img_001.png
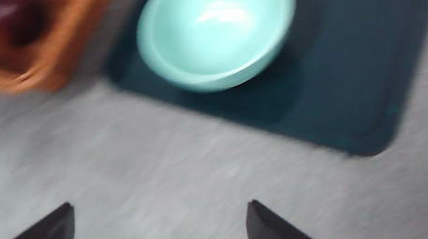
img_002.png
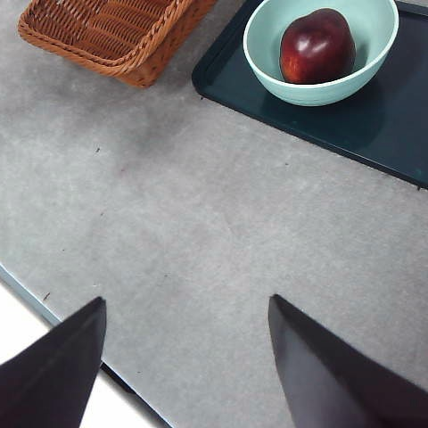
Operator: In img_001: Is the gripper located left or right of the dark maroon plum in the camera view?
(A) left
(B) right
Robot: B
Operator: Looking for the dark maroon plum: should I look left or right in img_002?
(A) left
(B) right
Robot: B
